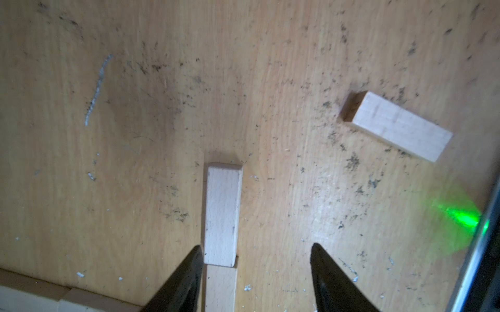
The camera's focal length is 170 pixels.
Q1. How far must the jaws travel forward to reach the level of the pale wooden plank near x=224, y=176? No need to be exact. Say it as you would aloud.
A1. Six centimetres

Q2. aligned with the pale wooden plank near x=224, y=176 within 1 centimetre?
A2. No

